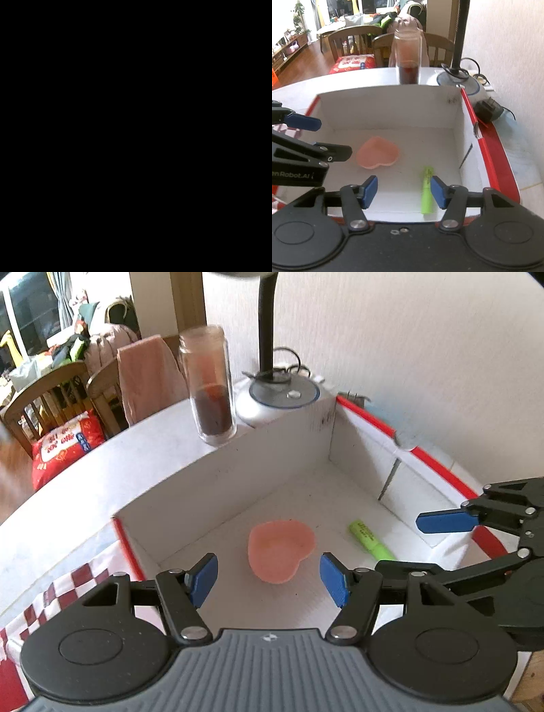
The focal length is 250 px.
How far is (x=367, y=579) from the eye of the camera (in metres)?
0.093

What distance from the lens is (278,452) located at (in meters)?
0.281

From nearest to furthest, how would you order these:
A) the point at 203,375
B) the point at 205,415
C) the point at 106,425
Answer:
the point at 203,375
the point at 205,415
the point at 106,425

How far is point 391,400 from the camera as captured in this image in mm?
482

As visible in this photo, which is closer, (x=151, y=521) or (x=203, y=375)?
(x=151, y=521)

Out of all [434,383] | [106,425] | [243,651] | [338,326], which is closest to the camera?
[243,651]

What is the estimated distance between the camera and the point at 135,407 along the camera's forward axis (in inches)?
27.26

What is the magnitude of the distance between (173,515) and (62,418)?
4.611 feet

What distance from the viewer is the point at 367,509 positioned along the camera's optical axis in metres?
0.308

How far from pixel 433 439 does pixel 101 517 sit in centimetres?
62.7

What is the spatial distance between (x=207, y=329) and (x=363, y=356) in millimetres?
361

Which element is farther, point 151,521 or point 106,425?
point 106,425

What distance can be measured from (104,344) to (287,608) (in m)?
1.687

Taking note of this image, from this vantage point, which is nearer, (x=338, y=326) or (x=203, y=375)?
(x=203, y=375)

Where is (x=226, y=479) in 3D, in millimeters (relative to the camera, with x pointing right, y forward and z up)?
(-43, 255, 18)

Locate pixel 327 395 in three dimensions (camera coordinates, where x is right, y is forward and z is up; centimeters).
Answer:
(10.4, 41.5, 18.0)

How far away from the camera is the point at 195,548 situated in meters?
0.276

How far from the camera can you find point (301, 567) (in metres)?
0.265

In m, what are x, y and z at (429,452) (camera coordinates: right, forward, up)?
(0.288, 0.387, 0.082)

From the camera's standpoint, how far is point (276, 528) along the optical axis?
271 millimetres

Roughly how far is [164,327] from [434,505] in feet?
6.480

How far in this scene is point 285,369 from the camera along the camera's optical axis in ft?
1.469

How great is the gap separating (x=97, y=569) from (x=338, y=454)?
35.4cm
